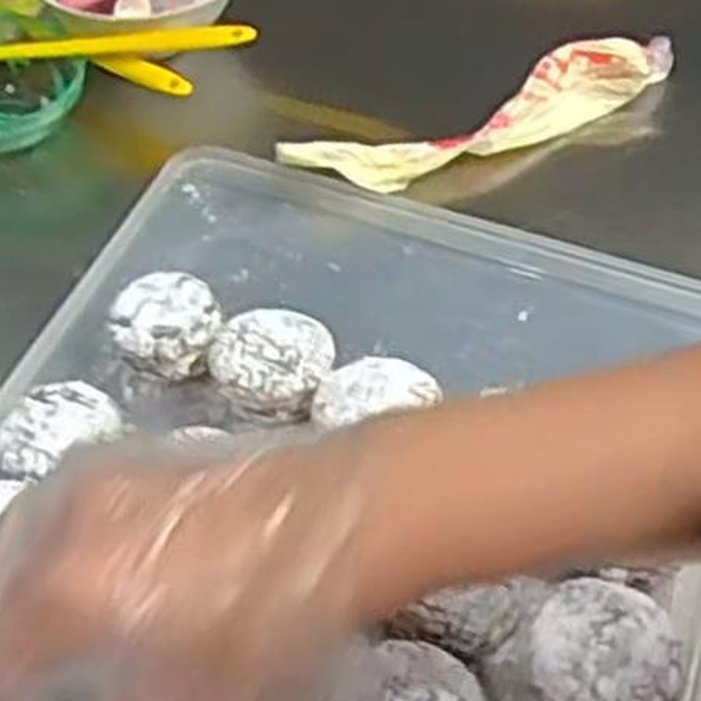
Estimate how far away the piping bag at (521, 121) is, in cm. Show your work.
Endpoints: (296, 167), (669, 39)
Actual size ≈ 20.1 cm
Apparent size = √((669 - 296)² + (167 - 39)²) = 394 px
Focal length ≈ 1230 px
Distance from the camera = focal length × actual size / apparent size = 1230 × 20.1 / 394 = 62.7 cm
